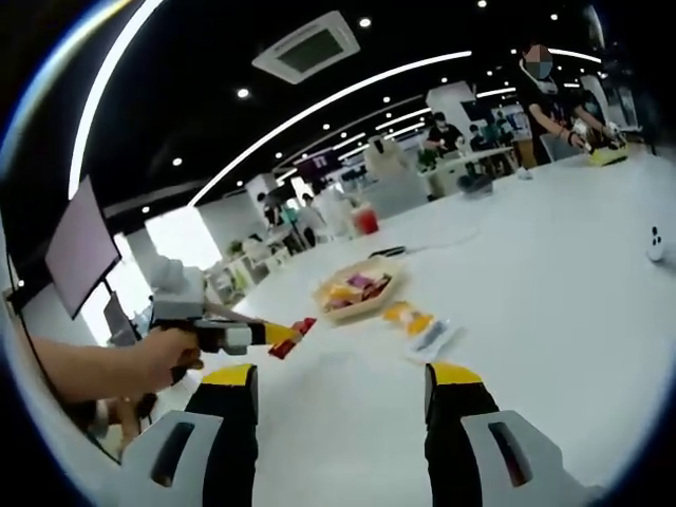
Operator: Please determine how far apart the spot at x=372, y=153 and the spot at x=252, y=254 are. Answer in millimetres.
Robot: 2445 mm.
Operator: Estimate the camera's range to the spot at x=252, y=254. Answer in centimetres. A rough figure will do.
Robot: 350 cm.
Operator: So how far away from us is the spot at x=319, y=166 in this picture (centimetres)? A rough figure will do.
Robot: 290 cm.
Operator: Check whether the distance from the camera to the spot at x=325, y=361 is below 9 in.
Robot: Nope.
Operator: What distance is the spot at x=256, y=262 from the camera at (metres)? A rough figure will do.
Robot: 3.56 m.
